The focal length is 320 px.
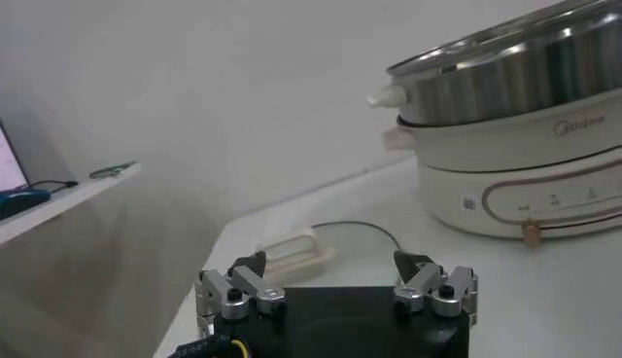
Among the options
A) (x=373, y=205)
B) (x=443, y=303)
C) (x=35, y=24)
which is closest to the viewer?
(x=443, y=303)

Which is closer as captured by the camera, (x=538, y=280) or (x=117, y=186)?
(x=538, y=280)

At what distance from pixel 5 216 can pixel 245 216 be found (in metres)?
0.418

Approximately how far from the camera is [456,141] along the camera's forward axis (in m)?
0.350

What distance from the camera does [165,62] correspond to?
27.00 inches

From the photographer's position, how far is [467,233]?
0.405 m

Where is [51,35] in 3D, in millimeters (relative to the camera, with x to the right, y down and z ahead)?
(-557, -309, 669)

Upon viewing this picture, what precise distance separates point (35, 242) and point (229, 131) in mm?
585

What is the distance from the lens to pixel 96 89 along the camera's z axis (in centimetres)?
70.0

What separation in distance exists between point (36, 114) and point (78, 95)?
11.0cm

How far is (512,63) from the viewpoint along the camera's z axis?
0.283 m

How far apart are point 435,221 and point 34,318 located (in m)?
1.070

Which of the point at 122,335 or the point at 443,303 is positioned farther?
the point at 122,335

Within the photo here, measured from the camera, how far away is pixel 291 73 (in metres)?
0.694

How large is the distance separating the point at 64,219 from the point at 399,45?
2.943 feet

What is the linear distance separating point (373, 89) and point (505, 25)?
273 mm

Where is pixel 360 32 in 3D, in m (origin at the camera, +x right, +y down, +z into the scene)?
(0.097, -0.315, 0.671)

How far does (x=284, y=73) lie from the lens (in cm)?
69.4

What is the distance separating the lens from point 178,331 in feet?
1.415

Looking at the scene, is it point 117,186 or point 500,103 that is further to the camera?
point 117,186

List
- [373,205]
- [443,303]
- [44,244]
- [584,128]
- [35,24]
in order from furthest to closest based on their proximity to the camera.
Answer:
1. [44,244]
2. [35,24]
3. [373,205]
4. [584,128]
5. [443,303]

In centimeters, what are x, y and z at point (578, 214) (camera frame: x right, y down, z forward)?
(26.2, 3.2, 31.3)

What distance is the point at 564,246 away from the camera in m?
0.330
